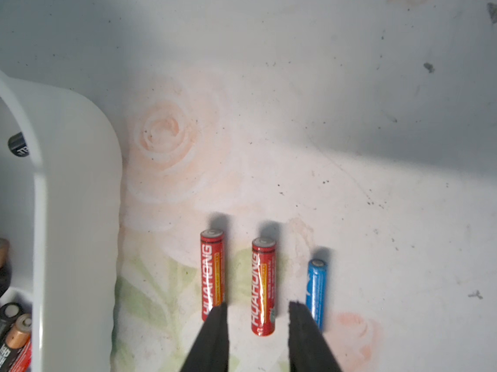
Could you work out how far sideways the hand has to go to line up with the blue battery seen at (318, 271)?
3.6cm to the right
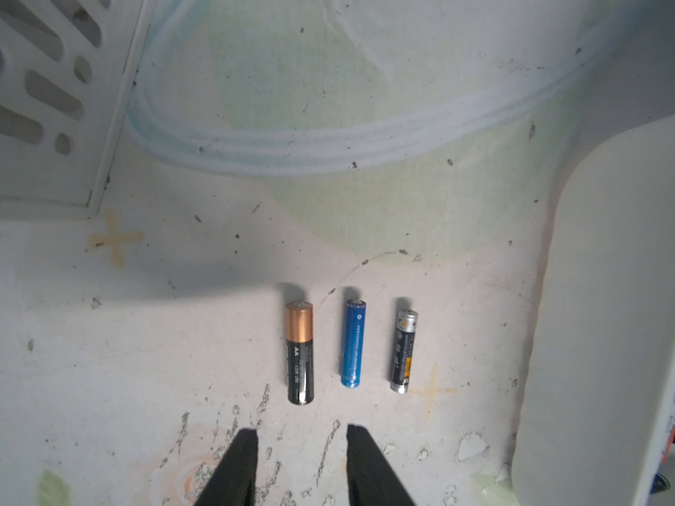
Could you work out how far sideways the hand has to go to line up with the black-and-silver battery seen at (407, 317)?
5.5cm to the right
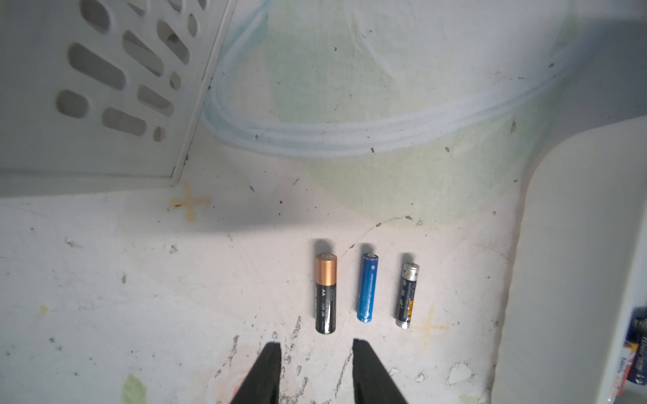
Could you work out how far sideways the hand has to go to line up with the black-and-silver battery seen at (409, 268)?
6.2cm to the right
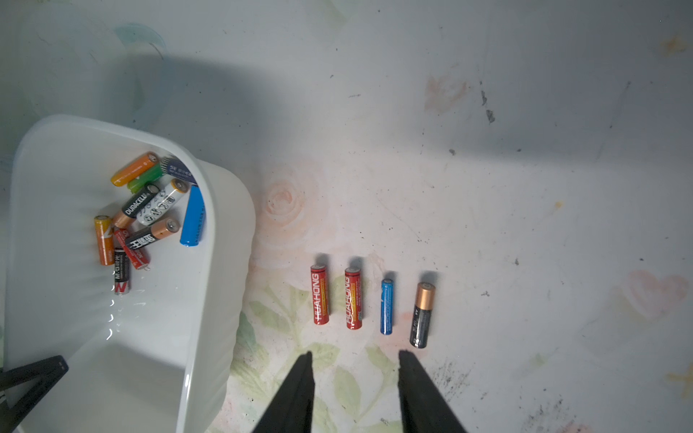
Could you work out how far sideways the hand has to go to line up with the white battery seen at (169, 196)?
15.7cm to the left
